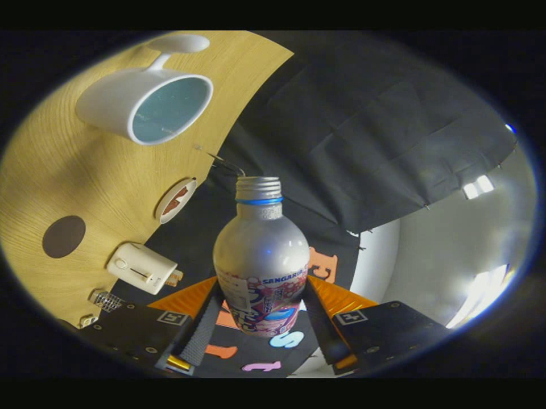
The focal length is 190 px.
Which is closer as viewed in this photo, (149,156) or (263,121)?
(149,156)

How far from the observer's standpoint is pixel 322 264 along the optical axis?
104.8 centimetres

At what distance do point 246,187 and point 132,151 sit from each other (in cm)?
22.1

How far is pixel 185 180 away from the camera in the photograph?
54.4 cm

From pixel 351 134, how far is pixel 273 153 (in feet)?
1.239

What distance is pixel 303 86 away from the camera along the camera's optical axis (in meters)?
0.549

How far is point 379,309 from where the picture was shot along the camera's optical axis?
0.235 feet

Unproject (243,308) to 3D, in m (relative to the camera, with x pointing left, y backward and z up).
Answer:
(0.019, -0.107, -0.081)

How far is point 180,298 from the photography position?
9.4 centimetres

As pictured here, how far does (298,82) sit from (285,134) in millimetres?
278

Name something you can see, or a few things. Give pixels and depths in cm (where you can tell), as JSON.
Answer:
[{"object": "bottle", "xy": [261, 250], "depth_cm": 9.7}, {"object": "white cup", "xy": [145, 105]}, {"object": "dark brown round coaster", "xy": [63, 236]}, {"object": "wooden table", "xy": [77, 170]}]

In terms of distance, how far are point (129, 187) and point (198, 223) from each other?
2.072 feet

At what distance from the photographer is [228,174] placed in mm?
982

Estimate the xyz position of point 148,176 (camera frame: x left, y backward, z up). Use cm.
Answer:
(24.1, -30.2, 6.5)

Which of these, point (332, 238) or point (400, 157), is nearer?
point (400, 157)

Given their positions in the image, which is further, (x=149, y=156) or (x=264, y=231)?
(x=149, y=156)

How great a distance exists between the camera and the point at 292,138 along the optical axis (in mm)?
762

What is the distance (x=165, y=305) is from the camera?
8.3cm
